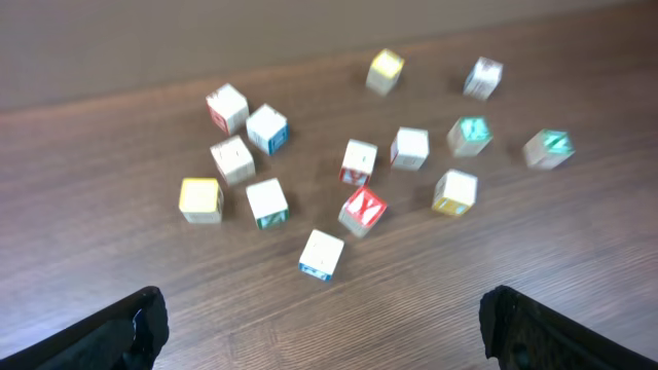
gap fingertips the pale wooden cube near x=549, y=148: 362 mm
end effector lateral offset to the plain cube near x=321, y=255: left 7 mm
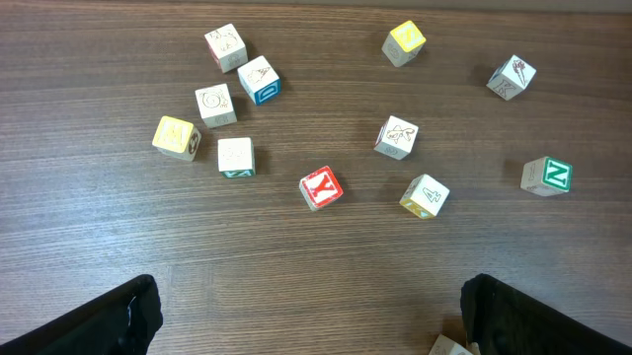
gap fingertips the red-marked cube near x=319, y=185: 198 mm
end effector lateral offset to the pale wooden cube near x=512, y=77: right 207 mm
